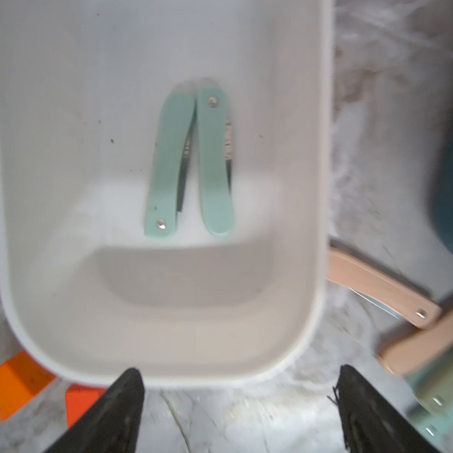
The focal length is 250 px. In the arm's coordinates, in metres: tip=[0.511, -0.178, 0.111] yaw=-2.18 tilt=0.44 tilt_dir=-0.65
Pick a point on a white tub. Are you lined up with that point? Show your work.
White tub: pixel (200, 308)
Where the gripper would land: (238, 301)
Gap right in the image ~ -0.028 m
Gap up in the image ~ -0.005 m
Image right, in the arm's axes = (cos(yaw), sin(yaw)) = (cos(-2.18), sin(-2.18)) = (-0.572, -0.820)
Image up, in the arm's axes = (-sin(yaw), cos(yaw)) = (0.820, -0.572)
Move = gap right * image right + gap up * image up = -0.028 * (-0.572, -0.820) + (-0.005) * (0.820, -0.572) = (0.012, 0.026) m
New position = tip + move = (0.511, -0.178) + (0.012, 0.026) = (0.523, -0.152) m
Length of the move = sqrt(0.012**2 + 0.026**2) = 0.029 m
Lined up (within 0.02 m)? 0.029 >= 0.02, so no
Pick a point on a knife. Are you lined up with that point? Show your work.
Knife: pixel (376, 287)
Where the gripper would land: (238, 301)
Gap right in the image ~ 0.100 m
Gap up in the image ~ 0.012 m
Image right, in the arm's axes = (cos(yaw), sin(yaw)) = (cos(-2.18), sin(-2.18)) = (-0.572, -0.820)
Image up, in the arm's axes = (-sin(yaw), cos(yaw)) = (0.820, -0.572)
Move = gap right * image right + gap up * image up = 0.100 * (-0.572, -0.820) + 0.012 * (0.820, -0.572) = (-0.047, -0.089) m
New position = tip + move = (0.511, -0.178) + (-0.047, -0.089) = (0.464, -0.267) m
Length of the move = sqrt((-0.047)**2 + (-0.089)**2) = 0.101 m
Lined up (within 0.02 m)? 0.101 >= 0.02, so no
